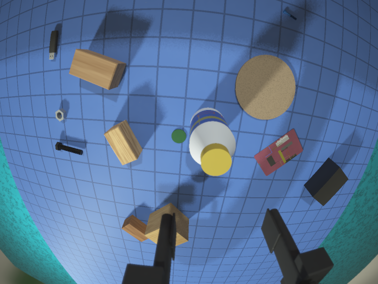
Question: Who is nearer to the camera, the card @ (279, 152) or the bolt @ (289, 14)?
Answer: It's the bolt.

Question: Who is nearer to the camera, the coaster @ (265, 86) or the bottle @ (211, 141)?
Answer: It's the bottle.

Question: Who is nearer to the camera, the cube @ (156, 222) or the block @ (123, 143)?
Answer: It's the block.

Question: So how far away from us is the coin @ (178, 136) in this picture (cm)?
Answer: That's 29.1 centimetres.

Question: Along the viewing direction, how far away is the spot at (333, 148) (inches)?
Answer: I'd say 11.6 inches.

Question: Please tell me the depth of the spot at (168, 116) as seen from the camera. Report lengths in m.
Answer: Close to 0.281 metres.

